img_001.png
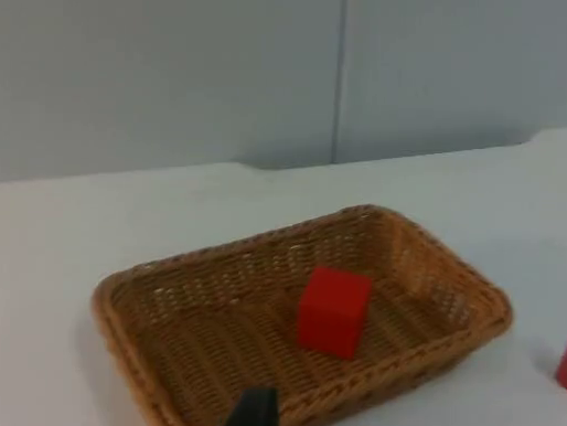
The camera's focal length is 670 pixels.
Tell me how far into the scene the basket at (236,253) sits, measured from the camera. Around 585 mm
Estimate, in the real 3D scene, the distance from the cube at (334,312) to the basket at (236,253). Around 113 mm
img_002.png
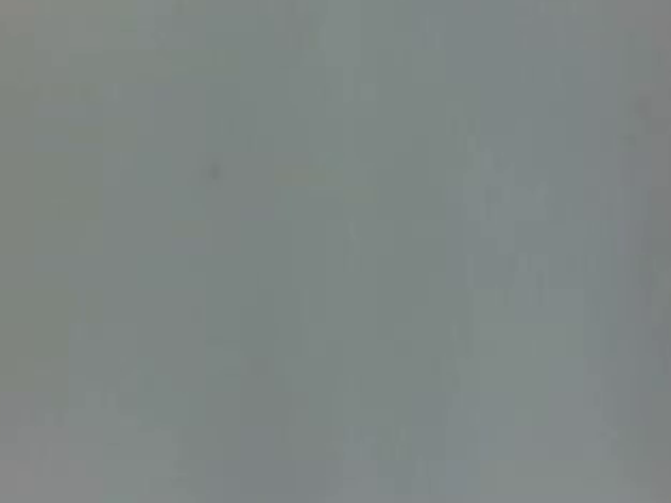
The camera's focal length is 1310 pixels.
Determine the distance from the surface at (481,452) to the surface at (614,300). Around 62 mm
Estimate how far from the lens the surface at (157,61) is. Around 412 mm
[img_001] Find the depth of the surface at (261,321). Around 581 mm
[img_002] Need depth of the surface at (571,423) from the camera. Around 384 mm
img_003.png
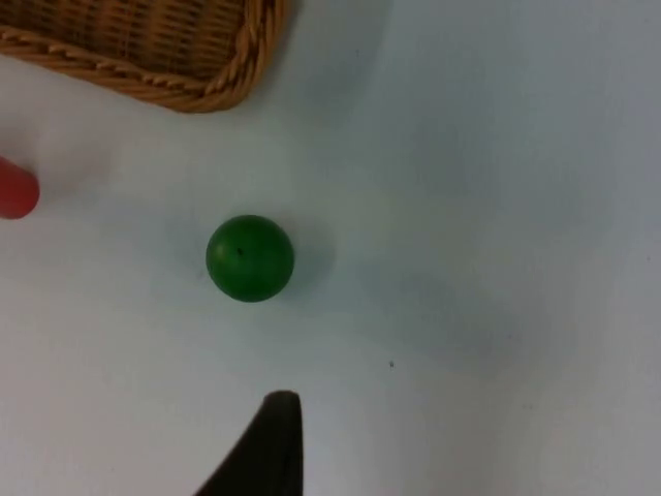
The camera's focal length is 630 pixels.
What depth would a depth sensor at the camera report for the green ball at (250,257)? Around 307 mm
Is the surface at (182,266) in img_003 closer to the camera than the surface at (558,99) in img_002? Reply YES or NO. YES
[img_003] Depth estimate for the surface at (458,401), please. Around 332 mm
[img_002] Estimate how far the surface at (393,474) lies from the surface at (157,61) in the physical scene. Around 148 mm
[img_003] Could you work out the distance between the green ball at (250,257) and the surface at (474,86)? Around 165 mm
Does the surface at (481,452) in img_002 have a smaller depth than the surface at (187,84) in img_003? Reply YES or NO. NO
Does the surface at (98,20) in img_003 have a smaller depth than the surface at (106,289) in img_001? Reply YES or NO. YES
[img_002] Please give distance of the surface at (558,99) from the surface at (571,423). Around 102 mm
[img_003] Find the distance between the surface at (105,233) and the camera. Around 350 mm
